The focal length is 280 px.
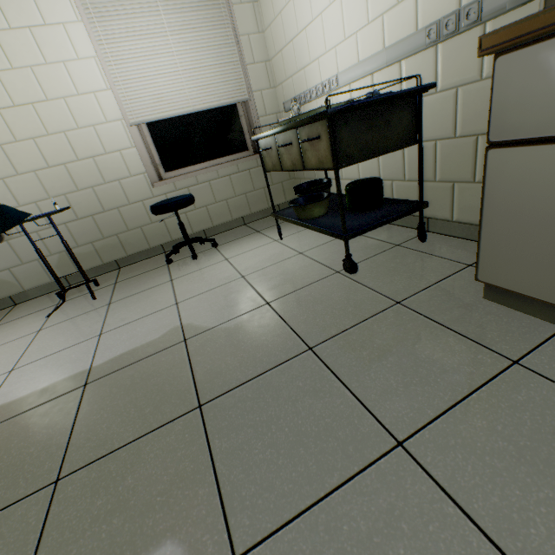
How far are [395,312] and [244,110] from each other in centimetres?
294

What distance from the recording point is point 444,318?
46.4 inches

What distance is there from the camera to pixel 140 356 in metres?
1.46

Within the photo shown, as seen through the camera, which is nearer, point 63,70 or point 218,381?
point 218,381

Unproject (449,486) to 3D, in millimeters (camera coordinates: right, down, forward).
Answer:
(415, 505, 669)

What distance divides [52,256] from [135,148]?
137 cm

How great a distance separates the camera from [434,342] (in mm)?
1074

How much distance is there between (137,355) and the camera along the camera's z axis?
58.2 inches

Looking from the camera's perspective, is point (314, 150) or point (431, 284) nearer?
point (431, 284)

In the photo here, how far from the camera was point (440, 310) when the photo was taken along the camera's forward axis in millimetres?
1227

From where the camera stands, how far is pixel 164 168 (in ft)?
10.0

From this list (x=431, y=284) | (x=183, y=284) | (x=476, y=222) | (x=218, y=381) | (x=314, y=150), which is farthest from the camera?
(x=183, y=284)

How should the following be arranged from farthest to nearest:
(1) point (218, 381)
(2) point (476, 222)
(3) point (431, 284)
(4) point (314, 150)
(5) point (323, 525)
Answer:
1. (2) point (476, 222)
2. (4) point (314, 150)
3. (3) point (431, 284)
4. (1) point (218, 381)
5. (5) point (323, 525)

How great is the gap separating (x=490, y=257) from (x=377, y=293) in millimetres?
510

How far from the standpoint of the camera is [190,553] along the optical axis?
67cm

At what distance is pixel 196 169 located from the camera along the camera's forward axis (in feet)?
10.4

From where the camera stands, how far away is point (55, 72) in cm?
240

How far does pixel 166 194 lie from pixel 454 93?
8.75 feet

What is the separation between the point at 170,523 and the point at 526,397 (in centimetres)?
106

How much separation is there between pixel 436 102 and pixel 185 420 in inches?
82.1

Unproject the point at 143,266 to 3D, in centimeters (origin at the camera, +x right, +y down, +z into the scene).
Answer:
(-141, -11, 292)

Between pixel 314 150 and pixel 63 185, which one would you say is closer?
pixel 314 150

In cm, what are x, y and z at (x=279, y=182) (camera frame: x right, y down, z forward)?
(3, -120, 351)
